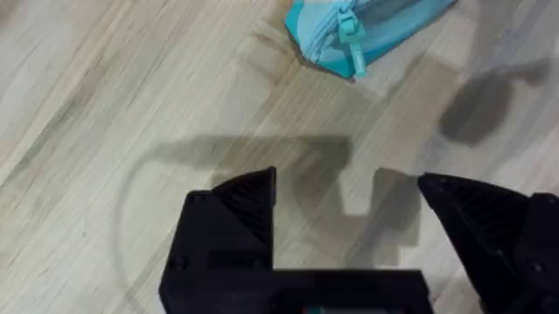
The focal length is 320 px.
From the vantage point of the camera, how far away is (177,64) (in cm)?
27.6

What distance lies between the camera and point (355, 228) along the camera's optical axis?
0.28m

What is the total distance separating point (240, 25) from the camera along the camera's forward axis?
0.28m

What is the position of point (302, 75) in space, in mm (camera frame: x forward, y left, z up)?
(282, -23, 76)

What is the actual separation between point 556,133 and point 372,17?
0.21m

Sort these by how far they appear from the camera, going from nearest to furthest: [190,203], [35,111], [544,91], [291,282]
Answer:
[291,282] < [190,203] < [35,111] < [544,91]

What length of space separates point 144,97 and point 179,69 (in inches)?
1.52

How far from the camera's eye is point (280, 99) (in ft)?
0.92

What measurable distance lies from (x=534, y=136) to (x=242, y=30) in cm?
28.2

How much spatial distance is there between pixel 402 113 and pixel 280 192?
0.13 metres

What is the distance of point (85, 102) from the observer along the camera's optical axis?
0.892 feet

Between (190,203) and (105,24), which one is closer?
(190,203)

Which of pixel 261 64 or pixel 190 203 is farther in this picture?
pixel 261 64

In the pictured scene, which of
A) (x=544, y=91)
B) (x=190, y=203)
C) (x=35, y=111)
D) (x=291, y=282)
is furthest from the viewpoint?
(x=544, y=91)

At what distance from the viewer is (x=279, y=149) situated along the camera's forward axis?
0.28 m

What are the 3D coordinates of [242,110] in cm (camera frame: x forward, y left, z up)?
(27.8, 3.0, 4.4)

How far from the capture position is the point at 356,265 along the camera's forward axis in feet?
0.92

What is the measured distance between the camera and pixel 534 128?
291 millimetres

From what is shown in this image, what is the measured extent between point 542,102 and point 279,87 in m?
0.24

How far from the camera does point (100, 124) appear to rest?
0.893ft

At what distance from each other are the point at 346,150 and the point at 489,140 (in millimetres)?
132

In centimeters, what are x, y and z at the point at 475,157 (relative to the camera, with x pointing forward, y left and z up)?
(28.8, -18.0, 0.3)

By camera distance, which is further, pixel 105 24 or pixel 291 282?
pixel 105 24
